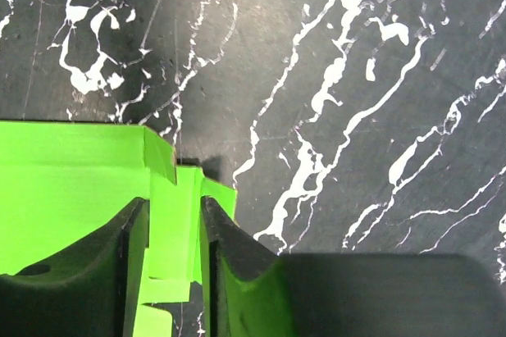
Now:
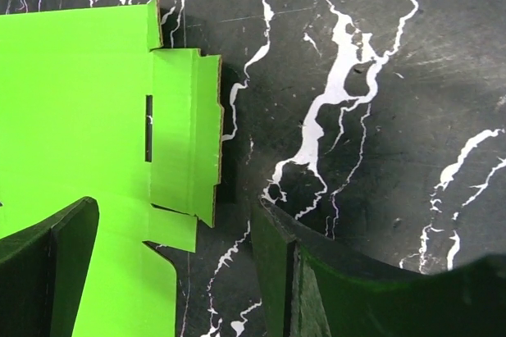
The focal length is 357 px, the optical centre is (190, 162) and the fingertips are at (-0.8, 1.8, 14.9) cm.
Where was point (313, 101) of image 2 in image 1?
[281, 195]
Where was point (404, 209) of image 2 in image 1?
[329, 249]
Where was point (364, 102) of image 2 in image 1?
[314, 195]
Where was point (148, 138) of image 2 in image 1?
[148, 229]
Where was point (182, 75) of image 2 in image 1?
[185, 186]
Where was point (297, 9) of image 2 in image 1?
[276, 137]
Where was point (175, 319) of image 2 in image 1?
out of view
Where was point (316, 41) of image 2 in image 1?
[288, 158]
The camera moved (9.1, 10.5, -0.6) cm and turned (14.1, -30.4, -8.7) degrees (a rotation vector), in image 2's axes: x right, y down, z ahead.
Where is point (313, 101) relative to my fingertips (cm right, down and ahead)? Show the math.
In image 1: (281, 195)
Lens distortion: small
Corrected for the turn = (281, 195) rotated by (-14.1, 30.4, 8.7) degrees = (544, 360)
Disparity in y = 360 - 101 = 259 px
Pixels from centre = 360 - 162 = 198 px
Depth = (focal length × move down - pixels from centre × move ahead) / disparity = (357 × 10.5 - 198 × (-0.6)) / 259 = (3748.5 - (-118.8)) / 259 = 3867.3 / 259 = 14.9 cm
Right of the camera = (x - centre x) × depth / focal length = (313 - 190) × 14.9 / 357 = 5.1 cm
Down from the camera = (y - centre y) × depth / focal length = (101 - 162) × 14.9 / 357 = -2.5 cm
Offset = (right, down, depth) - fingertips = (5.1, -2.5, 14.9) - (-0.8, 1.8, 14.9) = (5.9, -4.3, 0.0) cm
Between the fingers? no
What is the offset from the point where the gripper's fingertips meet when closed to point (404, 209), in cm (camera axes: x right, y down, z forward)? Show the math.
In image 1: (329, 249)
Lens distortion: small
Corrected for the turn = (329, 249) rotated by (-14.1, 30.4, 8.7) degrees = (654, 488)
Disparity in y = 488 - 209 = 279 px
Pixels from centre = 488 - 162 = 326 px
Depth = (focal length × move down - pixels from centre × move ahead) / disparity = (357 × 10.5 - 326 × (-0.6)) / 279 = (3748.5 - (-195.6)) / 279 = 3944.1 / 279 = 14.1 cm
Right of the camera = (x - centre x) × depth / focal length = (404 - 190) × 14.1 / 357 = 8.5 cm
Down from the camera = (y - centre y) × depth / focal length = (209 - 162) × 14.1 / 357 = 1.9 cm
Offset = (right, down, depth) - fingertips = (8.5, 1.9, 14.1) - (-0.8, 1.8, 14.9) = (9.3, 0.1, -0.8) cm
Between the fingers? no
